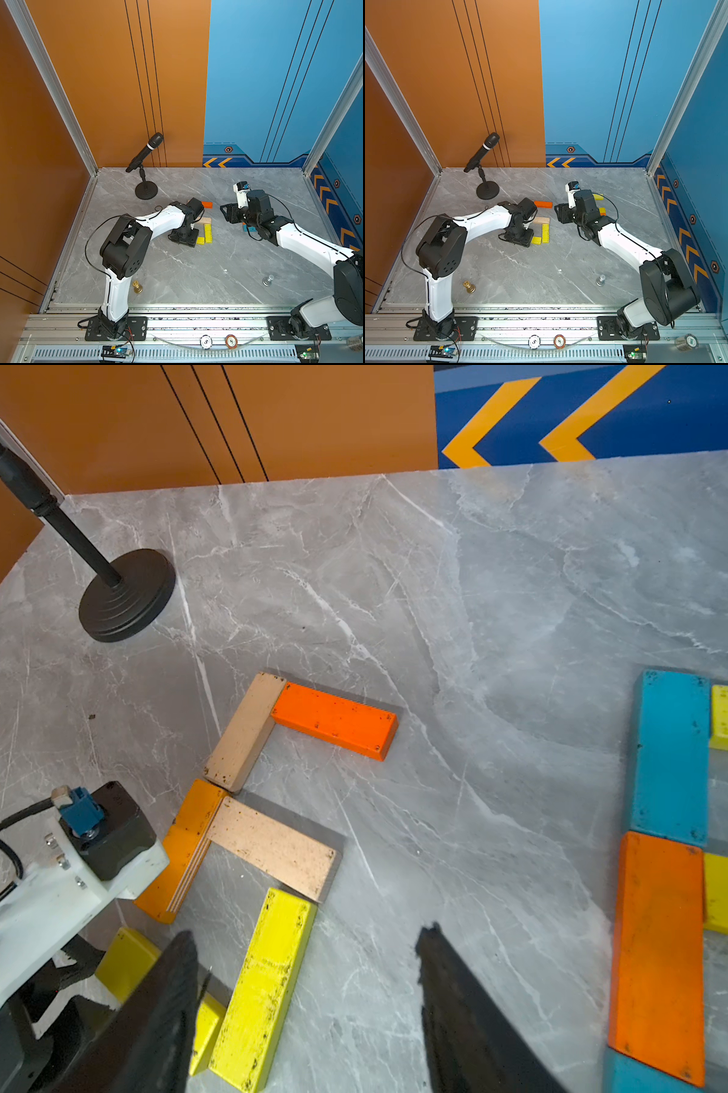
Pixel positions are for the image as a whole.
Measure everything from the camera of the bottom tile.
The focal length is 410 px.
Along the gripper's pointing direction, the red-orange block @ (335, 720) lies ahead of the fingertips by 19 centimeters.
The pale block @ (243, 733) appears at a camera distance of 30 centimeters.
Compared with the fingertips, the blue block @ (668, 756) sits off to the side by 18 centimeters right.
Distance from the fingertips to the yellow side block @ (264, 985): 16 centimeters.
